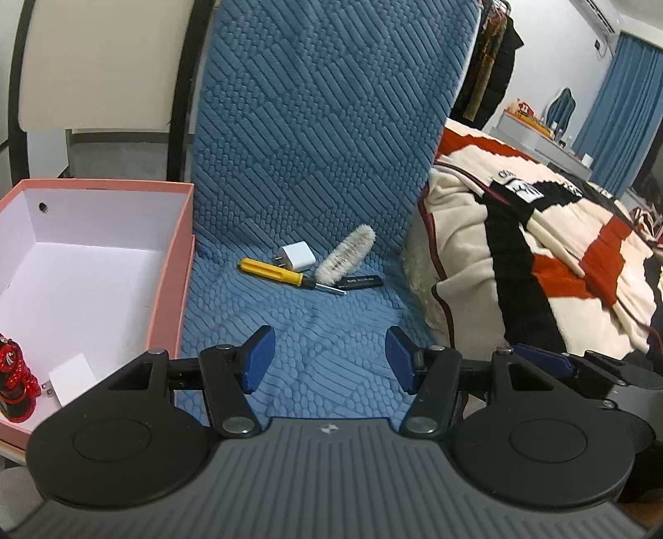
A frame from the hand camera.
From the viewpoint of this photo, the blue quilted cushion located at (x=314, y=165) is 422 millimetres away.
From the viewpoint of this photo, the white charger plug located at (x=296, y=257) is 460 millimetres away.
From the viewpoint of this photo, the yellow screwdriver located at (x=286, y=276) is 441 millimetres away.
